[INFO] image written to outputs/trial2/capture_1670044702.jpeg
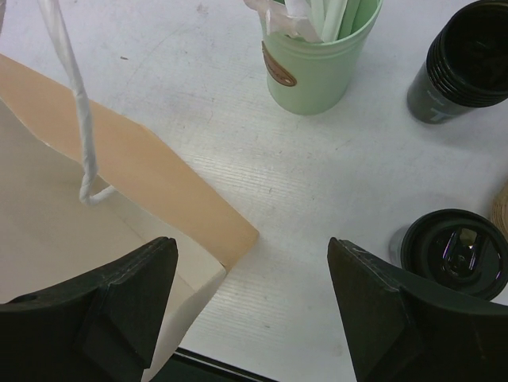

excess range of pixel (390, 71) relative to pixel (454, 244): 13.3 centimetres
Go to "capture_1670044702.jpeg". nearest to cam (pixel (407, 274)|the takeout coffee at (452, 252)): pixel (407, 274)
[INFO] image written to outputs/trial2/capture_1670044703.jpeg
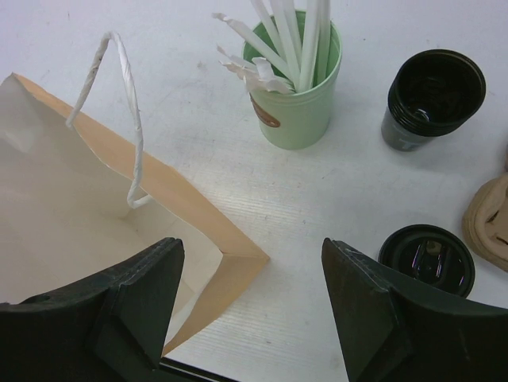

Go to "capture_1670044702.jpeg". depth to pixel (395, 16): 40.9 centimetres
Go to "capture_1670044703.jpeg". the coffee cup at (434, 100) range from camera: 38.2 centimetres
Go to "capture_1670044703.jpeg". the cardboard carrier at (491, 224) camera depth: 37.4 centimetres
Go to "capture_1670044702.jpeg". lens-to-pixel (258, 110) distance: 41.2 centimetres
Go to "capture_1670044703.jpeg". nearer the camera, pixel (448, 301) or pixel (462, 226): pixel (448, 301)
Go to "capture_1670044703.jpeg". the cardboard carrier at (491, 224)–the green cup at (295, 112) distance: 27.5 centimetres
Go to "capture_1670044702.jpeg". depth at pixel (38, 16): 46.4 centimetres
